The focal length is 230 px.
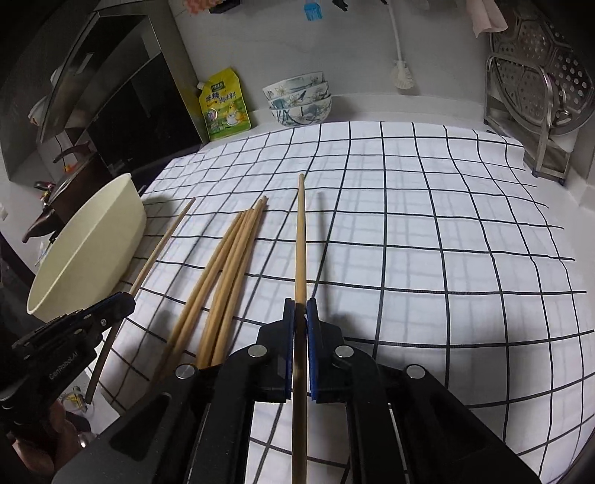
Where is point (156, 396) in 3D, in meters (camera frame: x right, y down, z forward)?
(-0.044, 0.044, 0.050)

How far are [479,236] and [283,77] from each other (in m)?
0.486

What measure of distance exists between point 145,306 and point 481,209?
349 millimetres

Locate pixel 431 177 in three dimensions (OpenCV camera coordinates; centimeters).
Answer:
(14.8, -8.5, 21.4)

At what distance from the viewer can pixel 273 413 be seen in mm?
112

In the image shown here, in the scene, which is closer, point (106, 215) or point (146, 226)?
point (106, 215)

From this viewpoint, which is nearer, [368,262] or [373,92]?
[368,262]

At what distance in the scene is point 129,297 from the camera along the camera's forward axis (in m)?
0.148

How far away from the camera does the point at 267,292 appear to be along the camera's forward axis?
17.2 cm

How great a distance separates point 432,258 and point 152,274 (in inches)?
10.91

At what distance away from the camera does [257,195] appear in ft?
0.869

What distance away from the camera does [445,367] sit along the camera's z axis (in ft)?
0.338

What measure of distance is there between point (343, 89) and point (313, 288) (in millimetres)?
441

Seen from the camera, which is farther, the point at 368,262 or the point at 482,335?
the point at 368,262

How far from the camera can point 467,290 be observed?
5.04 inches

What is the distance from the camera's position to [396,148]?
0.265 metres

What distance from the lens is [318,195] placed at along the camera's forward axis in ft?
0.772
